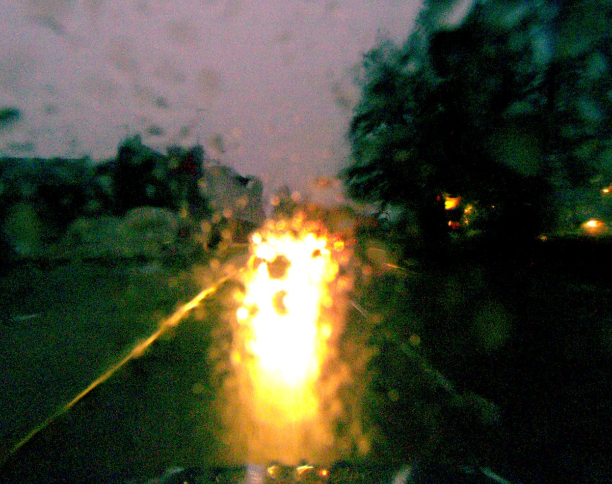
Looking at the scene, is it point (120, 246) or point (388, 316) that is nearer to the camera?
point (388, 316)

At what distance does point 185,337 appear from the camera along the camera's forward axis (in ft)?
24.9

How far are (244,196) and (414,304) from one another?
47353 mm

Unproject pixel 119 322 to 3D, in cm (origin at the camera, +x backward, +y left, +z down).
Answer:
(-808, 357, 151)

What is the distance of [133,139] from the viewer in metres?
32.6

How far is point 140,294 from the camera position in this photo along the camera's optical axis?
12.1 meters

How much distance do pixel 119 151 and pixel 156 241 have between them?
26.6 ft

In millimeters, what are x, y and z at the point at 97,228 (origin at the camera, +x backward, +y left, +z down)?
(-32042, 15873, -1015)

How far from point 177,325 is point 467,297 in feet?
26.2

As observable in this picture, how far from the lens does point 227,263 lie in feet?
85.8

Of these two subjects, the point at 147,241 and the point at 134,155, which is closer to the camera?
the point at 147,241

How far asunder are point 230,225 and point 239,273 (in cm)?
3432

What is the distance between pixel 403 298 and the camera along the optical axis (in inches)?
481

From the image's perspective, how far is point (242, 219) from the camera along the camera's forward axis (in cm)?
5485

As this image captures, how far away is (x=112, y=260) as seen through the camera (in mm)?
29077

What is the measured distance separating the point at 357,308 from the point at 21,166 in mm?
36508

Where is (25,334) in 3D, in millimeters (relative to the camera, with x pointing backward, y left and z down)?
(-7085, 4805, 1572)

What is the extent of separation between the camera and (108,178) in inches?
1262

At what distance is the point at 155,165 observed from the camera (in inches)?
1287

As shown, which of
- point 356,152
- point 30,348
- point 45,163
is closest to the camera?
point 30,348

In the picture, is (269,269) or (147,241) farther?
(147,241)

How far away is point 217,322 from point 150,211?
85.9 feet

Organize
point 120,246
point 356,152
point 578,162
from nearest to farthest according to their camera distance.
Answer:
point 578,162
point 120,246
point 356,152
